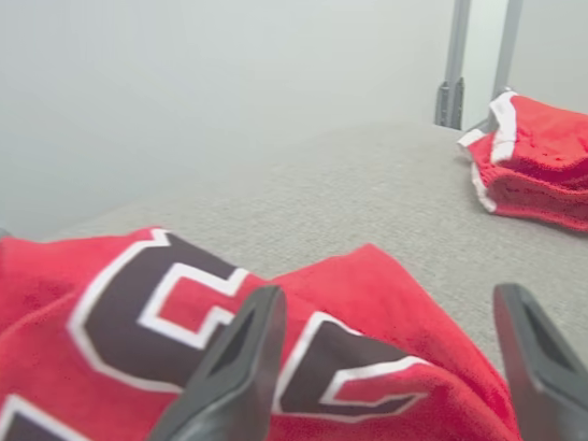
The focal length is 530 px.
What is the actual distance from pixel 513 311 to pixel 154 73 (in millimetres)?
688

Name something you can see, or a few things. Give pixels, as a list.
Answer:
- garment [143, 412]

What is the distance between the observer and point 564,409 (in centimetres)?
6.6

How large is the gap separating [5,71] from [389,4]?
0.638 meters

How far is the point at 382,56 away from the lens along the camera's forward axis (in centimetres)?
101.5

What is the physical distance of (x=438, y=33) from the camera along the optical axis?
111.3cm

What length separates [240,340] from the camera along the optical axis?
9.1 cm

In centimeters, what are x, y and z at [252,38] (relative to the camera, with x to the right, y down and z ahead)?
(-5.5, -25.7, 79.8)

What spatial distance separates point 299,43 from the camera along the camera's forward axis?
2.836ft

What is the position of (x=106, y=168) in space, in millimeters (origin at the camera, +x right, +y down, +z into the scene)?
(-226, -62, 719)

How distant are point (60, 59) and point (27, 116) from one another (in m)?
0.071

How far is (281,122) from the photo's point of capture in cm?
89.5

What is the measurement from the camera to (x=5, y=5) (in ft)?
1.926

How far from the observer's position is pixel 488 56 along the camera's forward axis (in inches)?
46.61
